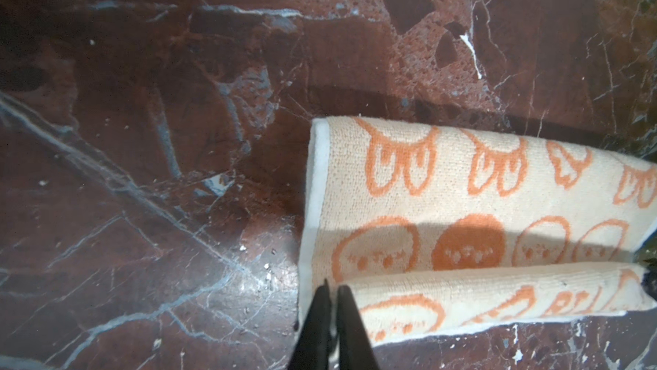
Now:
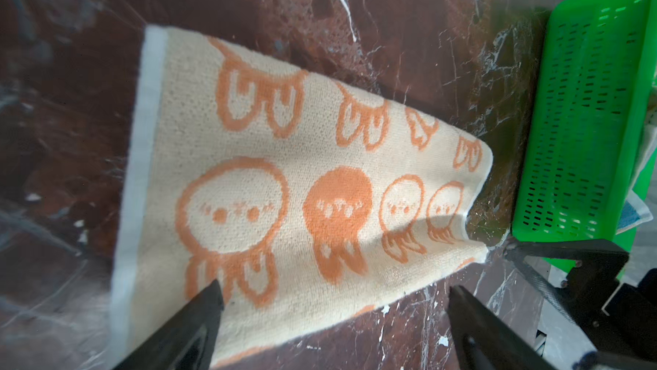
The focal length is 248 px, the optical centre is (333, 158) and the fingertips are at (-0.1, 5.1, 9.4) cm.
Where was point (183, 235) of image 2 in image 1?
[337, 279]
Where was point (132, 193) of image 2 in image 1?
[305, 249]
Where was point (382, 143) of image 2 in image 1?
[519, 188]
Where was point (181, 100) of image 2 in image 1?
[340, 179]
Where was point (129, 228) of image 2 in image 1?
[300, 275]
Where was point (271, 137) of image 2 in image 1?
[407, 197]
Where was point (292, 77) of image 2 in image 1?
[425, 139]
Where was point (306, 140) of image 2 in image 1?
[437, 194]
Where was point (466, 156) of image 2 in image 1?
[634, 190]
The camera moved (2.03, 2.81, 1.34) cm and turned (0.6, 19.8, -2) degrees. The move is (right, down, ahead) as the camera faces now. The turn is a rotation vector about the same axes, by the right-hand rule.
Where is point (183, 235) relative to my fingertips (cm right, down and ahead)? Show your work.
Match in image 1: (337, 279)
Lens distortion: small
With the camera's turn undone = (337, 279) rotated by (-0.6, -19.8, 2) degrees = (243, 288)
Shift in x = 243 - 183 = 60 px
Pixels from centre = 243 - 333 = -90 px
Depth = (focal length * move right - pixels from centre * move ahead) / shift = (248 * 2.03 - (-90) * 1.34) / 60 = (503.44 - (-120.6)) / 60 = 624.04 / 60 = 10.4 cm
Right of the camera ~ -6.3 cm
Down from the camera ~ 3.0 cm
Offset = (right, down, depth) - fingertips = (-6.3, 3.0, 10.4) - (-0.1, 5.1, 9.4) = (-6.2, -2.1, 1.0) cm
Would closing now pinch that exact spot? no
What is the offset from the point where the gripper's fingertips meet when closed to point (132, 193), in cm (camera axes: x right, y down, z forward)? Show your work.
Match in image 1: (305, 249)
Lens distortion: small
With the camera's turn undone = (305, 249) rotated by (-0.6, -19.8, 2) degrees = (207, 259)
Shift in x = 207 - 132 = 75 px
Pixels from centre = 207 - 333 = -126 px
Depth = (focal length * move right - pixels from centre * move ahead) / shift = (248 * 2.03 - (-126) * 1.34) / 75 = (503.44 - (-168.84)) / 75 = 672.28 / 75 = 9.0 cm
Right of the camera = (x - centre x) * depth / focal length = (132 - 333) * 9.0 / 248 = -7.3 cm
Down from the camera = (y - centre y) * depth / focal length = (193 - 158) * 9.0 / 248 = 1.3 cm
Offset = (right, down, depth) - fingertips = (-7.3, 1.3, 9.0) - (-0.1, 5.1, 9.4) = (-7.2, -3.8, -0.4) cm
Would closing now pinch that exact spot? no
